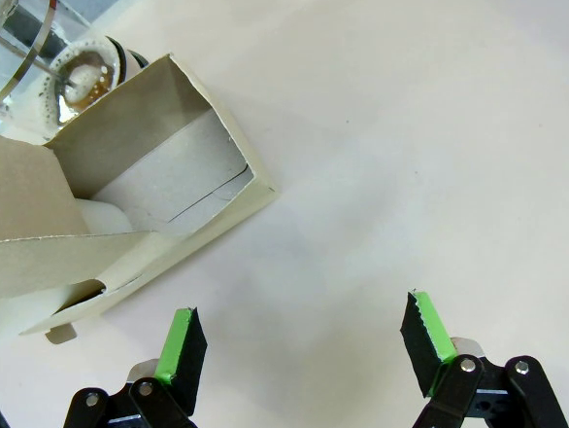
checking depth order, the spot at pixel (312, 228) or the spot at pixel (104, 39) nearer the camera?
The spot at pixel (104, 39) is closer to the camera.
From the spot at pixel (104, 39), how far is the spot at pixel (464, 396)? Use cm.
I get 24.4 cm.
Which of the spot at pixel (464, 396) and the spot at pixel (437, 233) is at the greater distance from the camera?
The spot at pixel (437, 233), I'd say.
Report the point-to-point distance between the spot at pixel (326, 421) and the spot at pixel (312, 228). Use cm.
They're about 14.4 cm apart.
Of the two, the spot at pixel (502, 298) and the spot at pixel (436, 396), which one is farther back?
The spot at pixel (502, 298) is further away.
